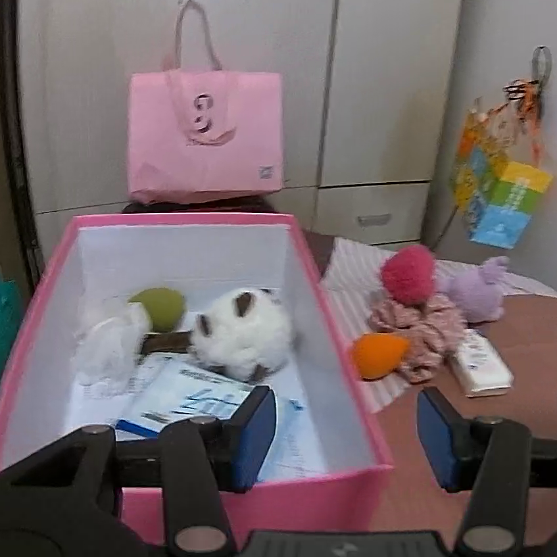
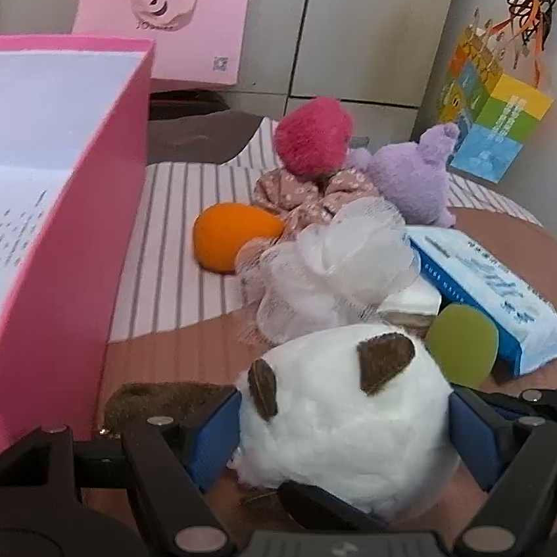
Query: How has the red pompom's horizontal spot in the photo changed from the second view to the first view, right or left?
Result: right
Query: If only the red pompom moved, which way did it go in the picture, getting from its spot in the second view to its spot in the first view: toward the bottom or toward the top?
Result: toward the bottom
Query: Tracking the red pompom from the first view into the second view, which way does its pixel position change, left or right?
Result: left
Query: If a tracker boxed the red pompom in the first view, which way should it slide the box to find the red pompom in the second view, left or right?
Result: left
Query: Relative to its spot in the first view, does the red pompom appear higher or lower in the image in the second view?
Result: higher
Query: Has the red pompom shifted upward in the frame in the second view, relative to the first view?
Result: yes
